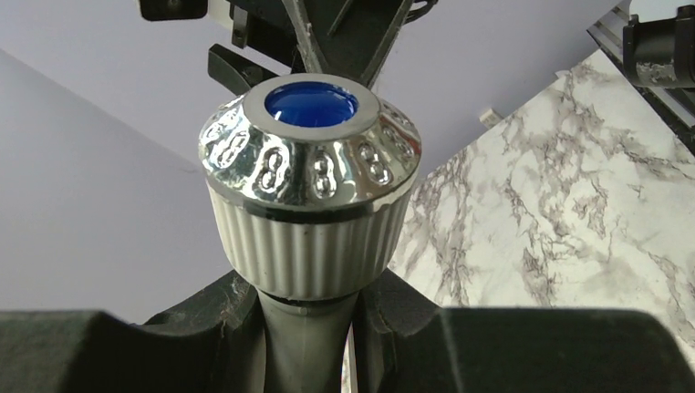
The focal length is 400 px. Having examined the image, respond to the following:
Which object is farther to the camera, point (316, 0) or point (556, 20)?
point (556, 20)

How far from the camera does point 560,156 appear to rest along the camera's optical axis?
0.582m

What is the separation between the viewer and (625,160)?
495 millimetres

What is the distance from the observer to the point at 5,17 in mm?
732

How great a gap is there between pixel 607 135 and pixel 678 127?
0.079 m

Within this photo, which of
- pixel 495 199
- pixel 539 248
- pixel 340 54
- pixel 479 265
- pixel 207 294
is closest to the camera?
pixel 207 294

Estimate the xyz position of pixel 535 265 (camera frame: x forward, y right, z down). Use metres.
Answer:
(0.514, 0.243, 0.089)

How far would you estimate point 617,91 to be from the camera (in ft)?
1.843

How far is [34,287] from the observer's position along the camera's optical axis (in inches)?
26.70

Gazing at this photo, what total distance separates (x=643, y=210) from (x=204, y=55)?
74.2 cm

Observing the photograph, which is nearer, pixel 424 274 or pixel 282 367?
pixel 282 367

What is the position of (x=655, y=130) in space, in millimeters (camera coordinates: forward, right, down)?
(484, 373, -80)

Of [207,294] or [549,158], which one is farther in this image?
[549,158]

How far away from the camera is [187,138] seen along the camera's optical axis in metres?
0.889

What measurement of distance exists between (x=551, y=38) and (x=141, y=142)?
2.810 ft

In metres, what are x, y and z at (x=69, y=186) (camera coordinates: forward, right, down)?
(0.758, -0.550, -0.020)

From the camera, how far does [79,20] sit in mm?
726

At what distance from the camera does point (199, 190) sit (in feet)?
2.968

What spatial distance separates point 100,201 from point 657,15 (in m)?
0.905

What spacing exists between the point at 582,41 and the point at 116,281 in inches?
38.02

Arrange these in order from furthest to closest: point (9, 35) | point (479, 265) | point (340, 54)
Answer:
point (9, 35) → point (479, 265) → point (340, 54)

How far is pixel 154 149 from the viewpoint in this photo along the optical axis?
88.6 centimetres

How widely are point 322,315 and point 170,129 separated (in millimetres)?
905
